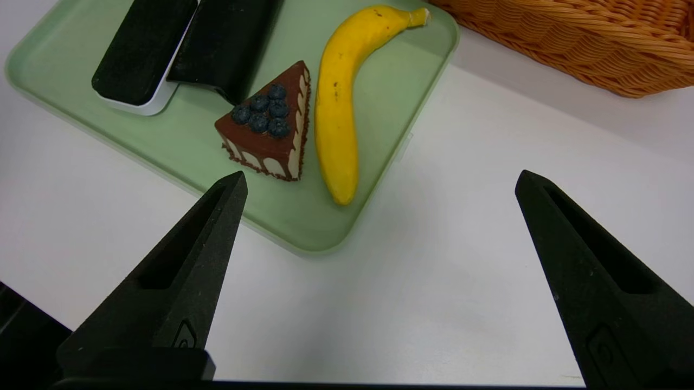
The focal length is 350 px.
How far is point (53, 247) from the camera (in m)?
0.298
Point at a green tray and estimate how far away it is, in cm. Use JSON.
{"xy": [190, 151], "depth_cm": 31.7}
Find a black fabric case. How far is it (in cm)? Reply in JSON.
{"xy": [228, 37], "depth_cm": 30.6}
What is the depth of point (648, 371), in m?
0.063
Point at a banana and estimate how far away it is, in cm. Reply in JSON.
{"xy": [336, 108], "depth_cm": 28.2}
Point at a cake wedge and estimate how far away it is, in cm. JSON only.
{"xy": [269, 130], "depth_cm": 26.8}
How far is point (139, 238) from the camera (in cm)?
29.8
